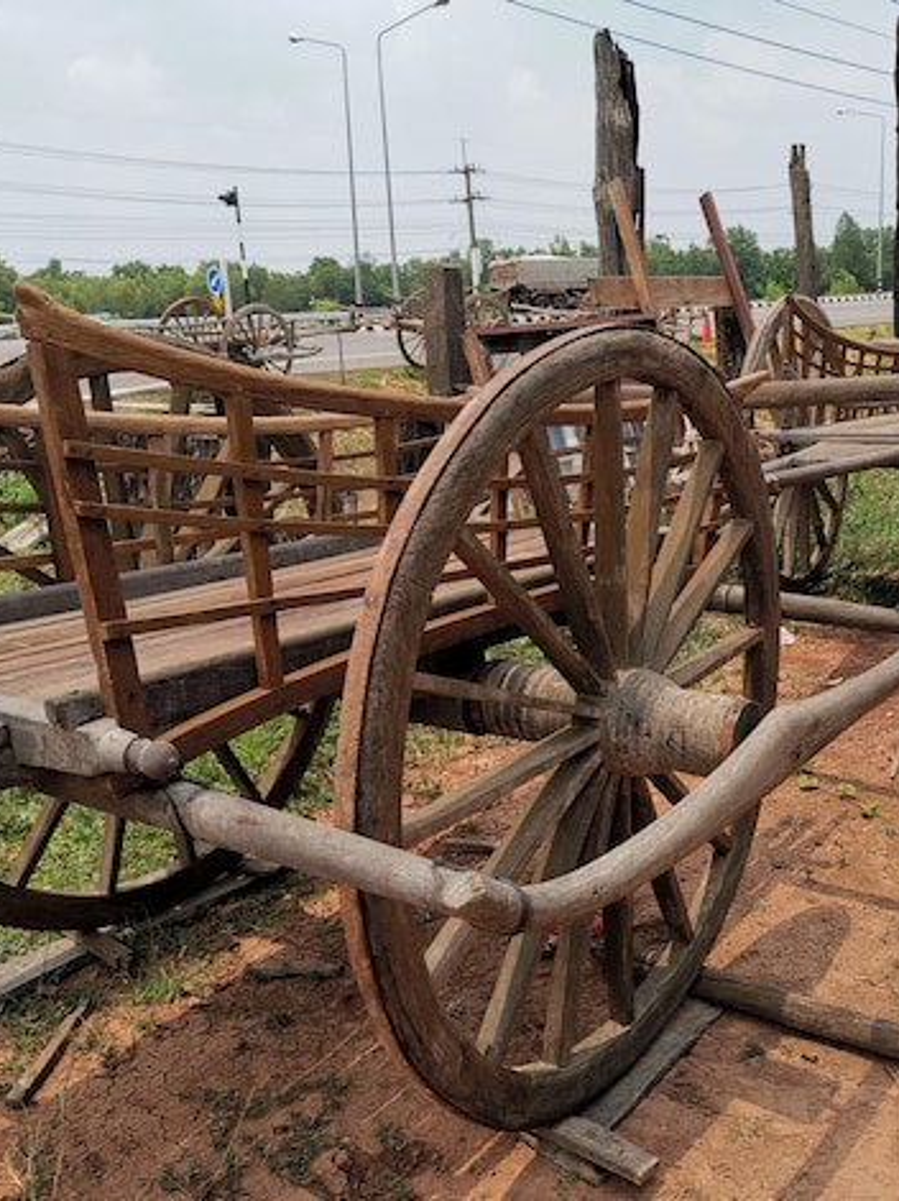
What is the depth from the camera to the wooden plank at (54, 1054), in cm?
295.7
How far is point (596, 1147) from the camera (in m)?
2.480
